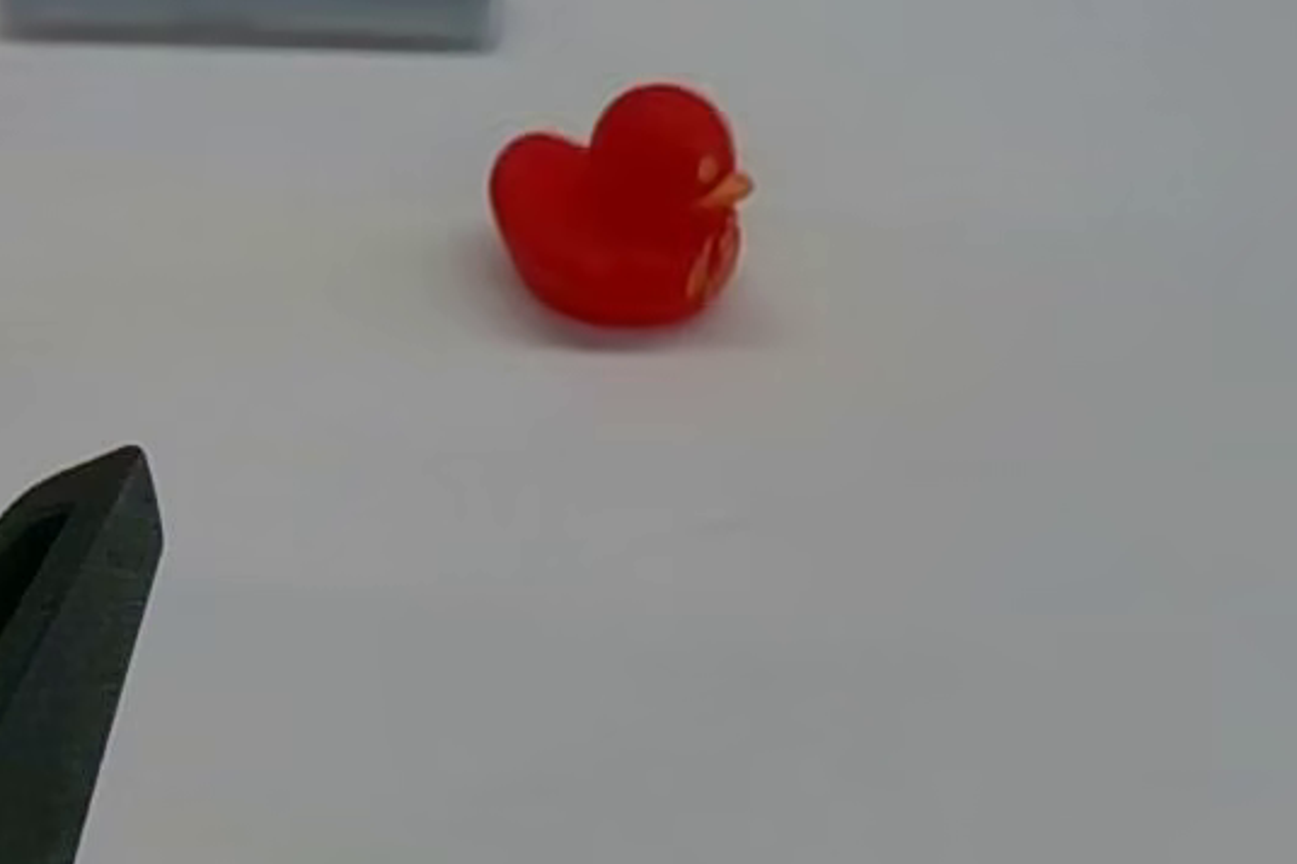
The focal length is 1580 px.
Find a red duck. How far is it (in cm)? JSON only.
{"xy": [618, 209], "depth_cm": 29.6}
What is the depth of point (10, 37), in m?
0.39
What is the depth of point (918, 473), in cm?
28.3
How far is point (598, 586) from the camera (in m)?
0.26
